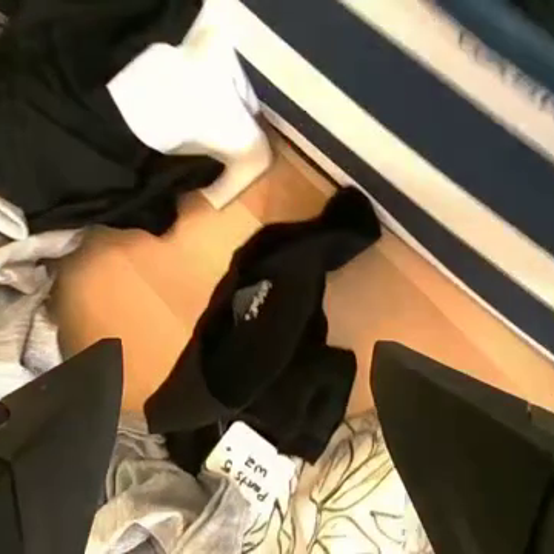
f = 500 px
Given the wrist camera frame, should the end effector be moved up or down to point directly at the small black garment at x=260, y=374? down
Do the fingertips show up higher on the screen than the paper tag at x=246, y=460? yes
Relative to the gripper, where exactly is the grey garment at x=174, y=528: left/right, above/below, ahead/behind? 3.0 cm to the left / 18.6 cm down / 12.8 cm forward
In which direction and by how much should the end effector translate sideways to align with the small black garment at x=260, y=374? 1.9 cm to the right
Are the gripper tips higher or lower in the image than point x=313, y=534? higher
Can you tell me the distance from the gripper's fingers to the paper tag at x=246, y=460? 22.5 cm
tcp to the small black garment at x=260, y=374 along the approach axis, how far 14.5 cm
